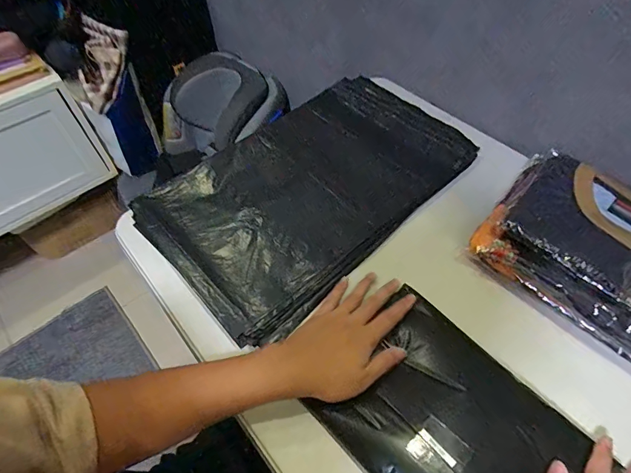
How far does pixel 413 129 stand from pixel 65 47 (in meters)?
1.119

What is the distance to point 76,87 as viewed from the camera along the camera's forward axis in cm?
107.9

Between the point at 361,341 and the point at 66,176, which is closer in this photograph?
the point at 361,341

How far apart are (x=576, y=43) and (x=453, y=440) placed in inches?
22.01

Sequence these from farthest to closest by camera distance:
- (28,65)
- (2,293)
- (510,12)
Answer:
(2,293) → (28,65) → (510,12)

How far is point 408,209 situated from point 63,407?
18.93 inches

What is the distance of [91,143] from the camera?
3.742 ft

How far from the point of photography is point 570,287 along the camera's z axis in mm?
451

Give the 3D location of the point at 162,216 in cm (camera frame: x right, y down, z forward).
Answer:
(-22.8, -2.9, 56.9)

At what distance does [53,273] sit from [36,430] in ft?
4.369

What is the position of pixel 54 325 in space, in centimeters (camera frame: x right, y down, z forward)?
(-85.8, 29.1, 125.2)

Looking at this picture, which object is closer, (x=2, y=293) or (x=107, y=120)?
(x=107, y=120)

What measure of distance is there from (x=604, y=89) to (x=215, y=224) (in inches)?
23.33

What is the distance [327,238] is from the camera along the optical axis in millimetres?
533

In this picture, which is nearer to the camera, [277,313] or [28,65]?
[277,313]

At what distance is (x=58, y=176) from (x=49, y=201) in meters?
0.090

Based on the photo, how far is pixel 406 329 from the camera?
45.9 cm

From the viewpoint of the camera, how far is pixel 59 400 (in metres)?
0.347

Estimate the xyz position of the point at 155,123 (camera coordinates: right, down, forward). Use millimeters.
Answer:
(-513, -363, 1219)

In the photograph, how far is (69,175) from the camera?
1.148 m

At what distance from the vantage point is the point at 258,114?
1097 mm

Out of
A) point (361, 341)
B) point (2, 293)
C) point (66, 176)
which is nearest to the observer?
point (361, 341)

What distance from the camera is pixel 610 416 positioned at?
0.432 meters
